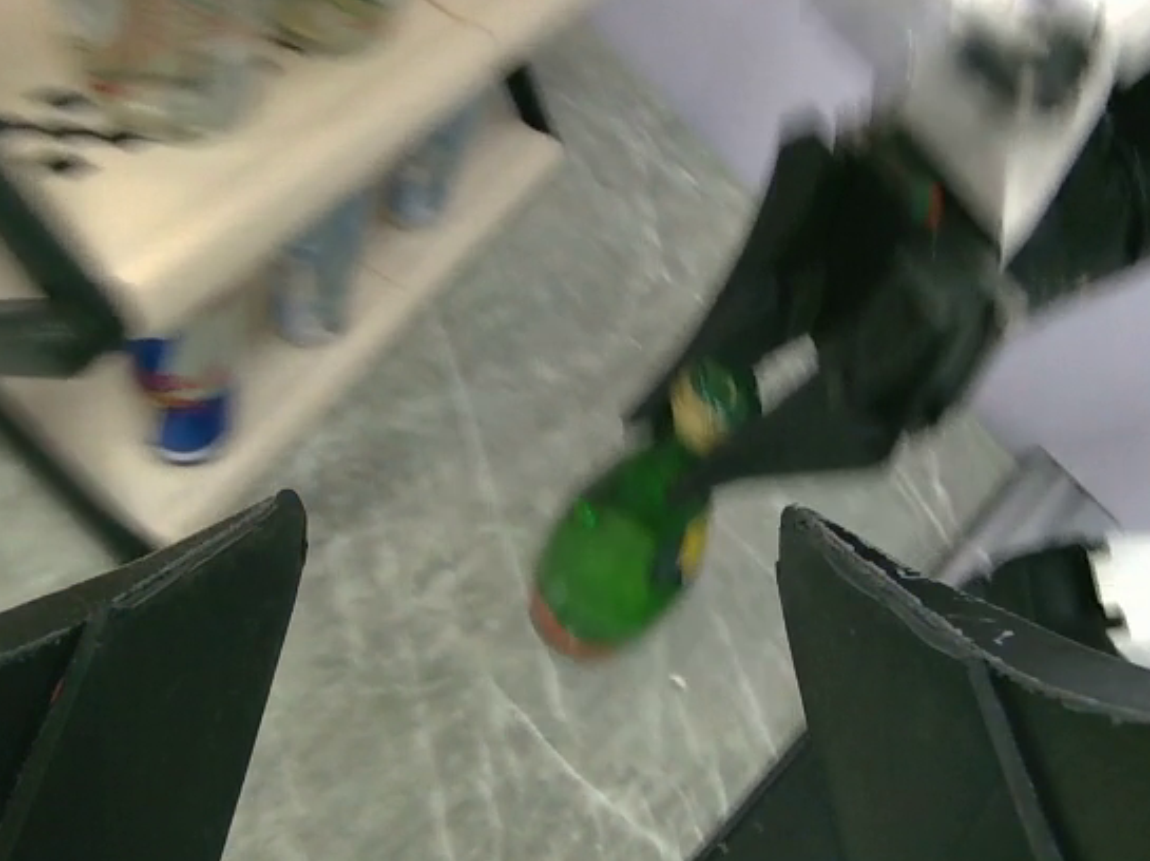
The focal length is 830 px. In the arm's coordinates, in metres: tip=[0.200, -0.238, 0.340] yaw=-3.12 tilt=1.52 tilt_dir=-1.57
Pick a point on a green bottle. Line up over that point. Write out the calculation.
Green bottle: at (623, 553)
Going straight down, the gripper lands at: (314, 832)
Gap right in the image ≈ 0.082 m
Gap up in the image ≈ 0.076 m
Image right, in the arm's axes = (cos(yaw), sin(yaw)) = (cos(-3.12), sin(-3.12)) = (-1.000, -0.022)
Image up, in the arm's axes = (-sin(yaw), cos(yaw)) = (0.022, -1.000)
Move = gap right · image right + gap up · image up = 0.082 · (-1.000, -0.022) + 0.076 · (0.022, -1.000) = (-0.080, -0.078) m
New position = tip + move = (0.200, -0.238) + (-0.080, -0.078) = (0.120, -0.316) m
Length of the move = √((-0.080)² + (-0.078)²) = 0.112 m
Lined up before moving (within 0.02 m)? 0.112 ≥ 0.02, so no
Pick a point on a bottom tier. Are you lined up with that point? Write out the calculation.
Bottom tier: at (93, 418)
Going straight down, the gripper lands at: (314, 832)
Gap right in the image ≈ -0.155 m
Gap up in the image ≈ 0.184 m
Image right, in the arm's axes = (cos(yaw), sin(yaw)) = (cos(-3.12), sin(-3.12)) = (-1.000, -0.022)
Image up, in the arm's axes = (-sin(yaw), cos(yaw)) = (0.022, -1.000)
Move = gap right · image right + gap up · image up = -0.155 · (-1.000, -0.022) + 0.184 · (0.022, -1.000) = (0.159, -0.181) m
New position = tip + move = (0.200, -0.238) + (0.159, -0.181) = (0.359, -0.419) m
Length of the move = √(0.159² + (-0.181)²) = 0.241 m
Lined up (within 0.02 m)? 0.241 ≥ 0.02, so no
